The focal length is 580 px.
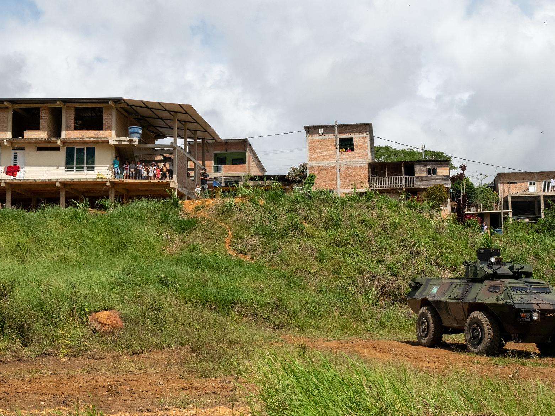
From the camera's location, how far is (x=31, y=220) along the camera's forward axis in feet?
75.8

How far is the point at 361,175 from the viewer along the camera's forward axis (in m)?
45.0

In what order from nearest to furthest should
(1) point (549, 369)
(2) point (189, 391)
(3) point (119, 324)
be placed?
(2) point (189, 391)
(1) point (549, 369)
(3) point (119, 324)

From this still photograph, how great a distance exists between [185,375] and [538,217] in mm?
44797

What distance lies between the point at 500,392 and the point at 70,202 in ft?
102

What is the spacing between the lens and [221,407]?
633cm

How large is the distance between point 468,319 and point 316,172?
112ft

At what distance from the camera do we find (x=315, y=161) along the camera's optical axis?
45.5m

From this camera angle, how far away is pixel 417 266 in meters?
19.4

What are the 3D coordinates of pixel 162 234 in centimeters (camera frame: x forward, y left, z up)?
(2126, 425, -99)

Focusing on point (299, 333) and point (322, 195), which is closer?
point (299, 333)

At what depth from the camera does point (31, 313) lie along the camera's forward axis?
11255 mm

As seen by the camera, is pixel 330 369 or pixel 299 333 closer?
pixel 330 369

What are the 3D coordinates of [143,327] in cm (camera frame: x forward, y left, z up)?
(1165, 272, -243)

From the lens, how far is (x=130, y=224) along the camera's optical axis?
869 inches

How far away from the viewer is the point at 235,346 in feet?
34.6

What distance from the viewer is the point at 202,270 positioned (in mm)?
17753

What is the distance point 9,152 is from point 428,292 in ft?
84.8

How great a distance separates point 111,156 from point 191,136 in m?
7.07

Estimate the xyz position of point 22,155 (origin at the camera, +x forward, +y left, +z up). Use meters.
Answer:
(31.07, 13.87, 2.89)

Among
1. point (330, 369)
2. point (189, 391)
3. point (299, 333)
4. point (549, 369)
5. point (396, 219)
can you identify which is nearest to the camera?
point (330, 369)

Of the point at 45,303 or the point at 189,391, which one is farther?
the point at 45,303

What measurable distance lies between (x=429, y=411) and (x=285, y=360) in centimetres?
200
